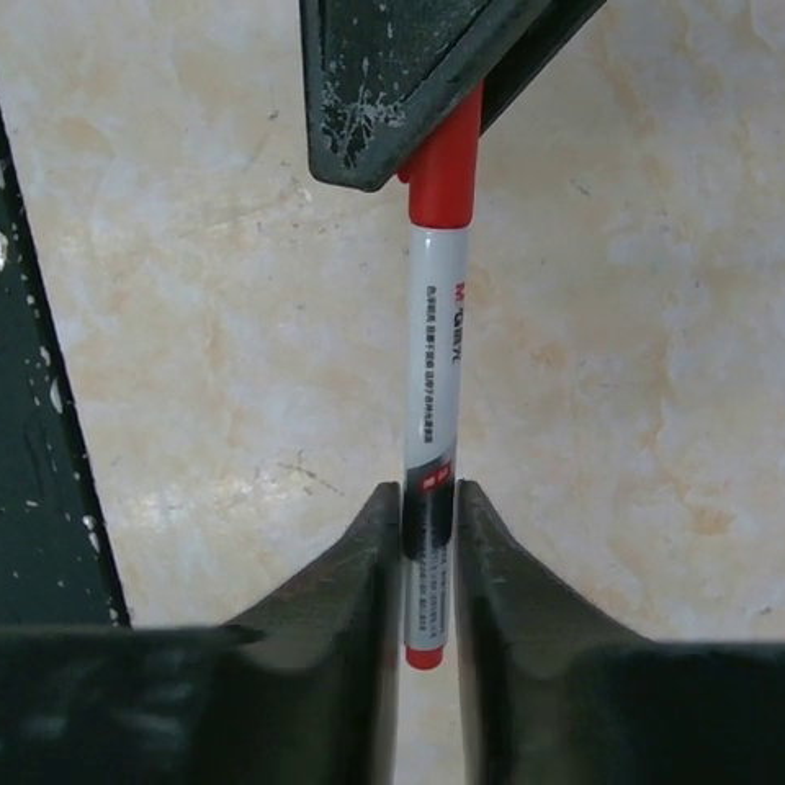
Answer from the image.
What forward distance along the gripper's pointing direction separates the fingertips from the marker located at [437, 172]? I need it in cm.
1.8 cm.
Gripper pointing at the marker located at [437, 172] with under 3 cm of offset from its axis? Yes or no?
No.
